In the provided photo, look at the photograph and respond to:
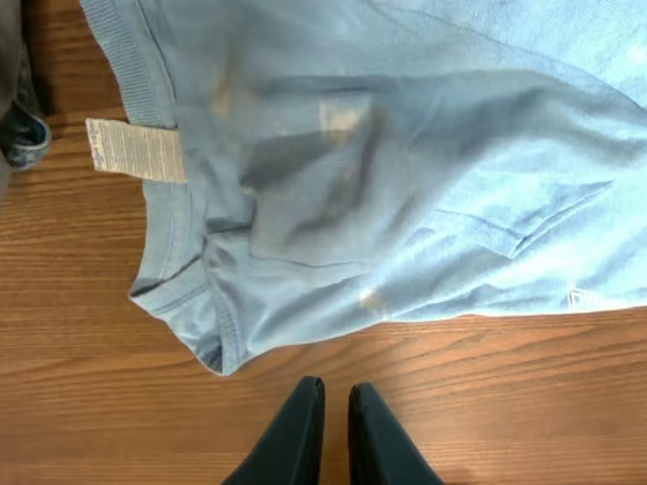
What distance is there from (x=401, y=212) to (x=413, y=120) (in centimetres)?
4.7

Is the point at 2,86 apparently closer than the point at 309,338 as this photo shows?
Yes

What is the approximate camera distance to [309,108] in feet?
0.648

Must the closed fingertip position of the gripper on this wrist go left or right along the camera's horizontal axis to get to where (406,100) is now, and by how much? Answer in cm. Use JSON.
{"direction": "right", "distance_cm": 3.4}

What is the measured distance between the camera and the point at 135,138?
20.9 cm

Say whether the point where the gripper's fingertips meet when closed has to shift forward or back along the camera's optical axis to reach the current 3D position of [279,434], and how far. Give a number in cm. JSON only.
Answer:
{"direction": "back", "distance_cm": 2.8}

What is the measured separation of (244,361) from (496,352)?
0.162 m

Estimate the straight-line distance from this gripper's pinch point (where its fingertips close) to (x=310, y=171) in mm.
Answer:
139

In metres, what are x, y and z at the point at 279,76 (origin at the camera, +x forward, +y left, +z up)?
(0.190, 0.019, 0.072)

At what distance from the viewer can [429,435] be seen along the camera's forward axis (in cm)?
33.7

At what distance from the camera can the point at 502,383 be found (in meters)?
0.298

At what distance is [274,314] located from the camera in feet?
0.851

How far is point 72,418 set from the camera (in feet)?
1.130

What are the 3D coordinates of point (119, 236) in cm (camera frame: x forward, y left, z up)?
(24.3, 11.2, 0.3)

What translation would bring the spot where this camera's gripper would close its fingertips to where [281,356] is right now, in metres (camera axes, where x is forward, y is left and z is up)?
(0.197, 0.031, -0.042)

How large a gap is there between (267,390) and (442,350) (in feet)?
0.413

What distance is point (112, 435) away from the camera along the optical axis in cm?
35.7

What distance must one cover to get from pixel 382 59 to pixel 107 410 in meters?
0.318

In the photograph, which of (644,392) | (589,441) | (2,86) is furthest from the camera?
(589,441)

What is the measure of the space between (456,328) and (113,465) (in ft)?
1.049

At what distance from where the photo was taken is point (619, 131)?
19.3cm

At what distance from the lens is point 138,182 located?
22.3cm

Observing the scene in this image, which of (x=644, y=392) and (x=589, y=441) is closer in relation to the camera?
(x=644, y=392)

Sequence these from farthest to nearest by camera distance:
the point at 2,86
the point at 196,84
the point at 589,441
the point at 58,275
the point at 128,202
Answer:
1. the point at 589,441
2. the point at 58,275
3. the point at 128,202
4. the point at 196,84
5. the point at 2,86

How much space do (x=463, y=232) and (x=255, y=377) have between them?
0.175 m

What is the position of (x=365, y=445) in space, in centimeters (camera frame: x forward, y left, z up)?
(7.2, -0.7, -3.3)

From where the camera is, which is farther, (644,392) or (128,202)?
(644,392)
